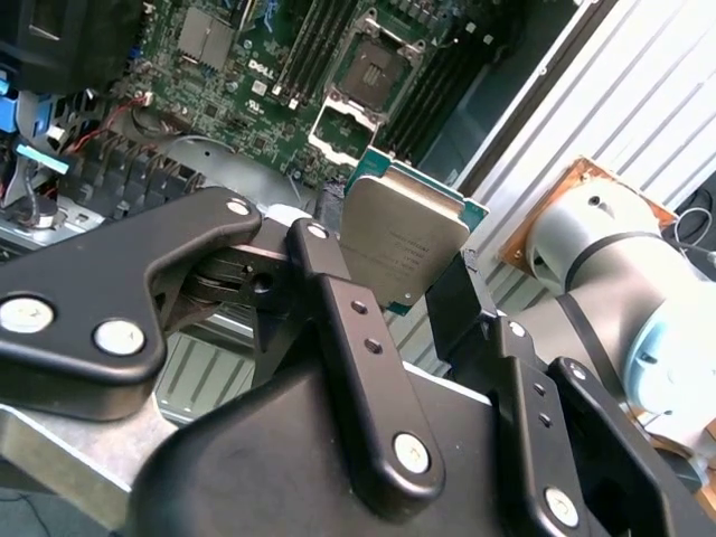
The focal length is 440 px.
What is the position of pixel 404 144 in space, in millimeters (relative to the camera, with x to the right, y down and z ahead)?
(52, -132, 483)

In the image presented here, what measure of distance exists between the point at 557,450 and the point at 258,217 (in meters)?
0.08

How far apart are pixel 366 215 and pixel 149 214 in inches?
2.75

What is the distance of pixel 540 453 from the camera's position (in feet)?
0.25

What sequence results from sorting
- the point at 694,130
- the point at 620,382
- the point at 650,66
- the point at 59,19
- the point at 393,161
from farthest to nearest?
the point at 694,130, the point at 650,66, the point at 620,382, the point at 59,19, the point at 393,161

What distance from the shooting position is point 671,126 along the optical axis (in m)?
0.49

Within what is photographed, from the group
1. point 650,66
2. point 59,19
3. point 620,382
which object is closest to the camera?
point 59,19

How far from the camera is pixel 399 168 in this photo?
0.461ft

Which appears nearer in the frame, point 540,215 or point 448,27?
point 448,27

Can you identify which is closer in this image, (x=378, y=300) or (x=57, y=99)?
(x=378, y=300)

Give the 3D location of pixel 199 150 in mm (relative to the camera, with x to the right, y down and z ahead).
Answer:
(-180, -132, 504)

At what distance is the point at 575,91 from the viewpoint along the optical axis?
1.555ft

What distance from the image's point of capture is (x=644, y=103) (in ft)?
1.58

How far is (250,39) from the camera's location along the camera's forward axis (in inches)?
16.89

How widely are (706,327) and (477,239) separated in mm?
266

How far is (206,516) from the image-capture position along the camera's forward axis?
4.8 cm

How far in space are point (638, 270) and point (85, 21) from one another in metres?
0.50

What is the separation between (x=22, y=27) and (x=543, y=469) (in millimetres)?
389

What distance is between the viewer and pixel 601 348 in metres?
0.39

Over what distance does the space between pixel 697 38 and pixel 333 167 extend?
396 mm

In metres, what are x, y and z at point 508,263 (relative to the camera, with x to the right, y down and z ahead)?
(0.199, -0.003, 0.582)

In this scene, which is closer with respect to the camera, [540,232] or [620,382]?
[620,382]

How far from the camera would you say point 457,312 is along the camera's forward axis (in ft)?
0.45
